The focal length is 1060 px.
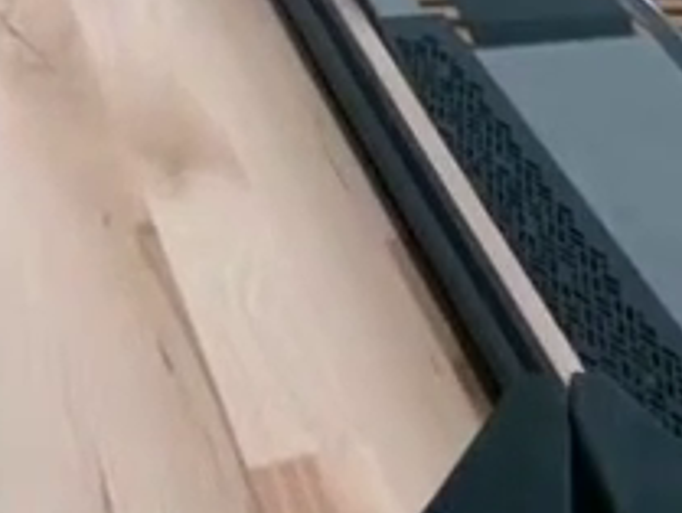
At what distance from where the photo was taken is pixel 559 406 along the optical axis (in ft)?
0.311

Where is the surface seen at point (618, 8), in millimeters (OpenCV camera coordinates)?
(598, -533, 2225)

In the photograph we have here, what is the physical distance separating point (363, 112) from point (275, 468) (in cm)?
17.4

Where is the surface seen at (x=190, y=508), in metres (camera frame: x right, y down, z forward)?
(-0.046, 0.078, 0.335)

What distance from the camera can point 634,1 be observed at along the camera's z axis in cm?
225.9

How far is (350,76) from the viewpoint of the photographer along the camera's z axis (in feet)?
1.551

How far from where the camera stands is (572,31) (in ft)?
6.978

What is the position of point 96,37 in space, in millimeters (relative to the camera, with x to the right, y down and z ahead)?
(-106, -96, 477)

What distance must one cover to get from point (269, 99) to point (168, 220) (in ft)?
0.289

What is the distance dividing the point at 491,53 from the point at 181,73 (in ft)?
5.279

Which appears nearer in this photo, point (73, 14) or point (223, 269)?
point (223, 269)

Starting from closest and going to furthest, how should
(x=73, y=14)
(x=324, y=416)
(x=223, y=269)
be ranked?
(x=324, y=416) → (x=223, y=269) → (x=73, y=14)

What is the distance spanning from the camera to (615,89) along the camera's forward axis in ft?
6.645

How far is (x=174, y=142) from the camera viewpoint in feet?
1.452

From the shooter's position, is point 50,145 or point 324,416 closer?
point 324,416

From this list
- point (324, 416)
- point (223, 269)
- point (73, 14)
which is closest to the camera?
point (324, 416)

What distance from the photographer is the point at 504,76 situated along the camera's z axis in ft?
6.458

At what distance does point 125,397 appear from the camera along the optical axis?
357 mm

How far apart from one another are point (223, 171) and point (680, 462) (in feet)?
1.199

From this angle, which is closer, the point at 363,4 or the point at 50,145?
the point at 50,145

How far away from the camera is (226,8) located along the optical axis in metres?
0.510

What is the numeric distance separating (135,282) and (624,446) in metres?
0.320

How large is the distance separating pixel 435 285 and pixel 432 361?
0.122 ft
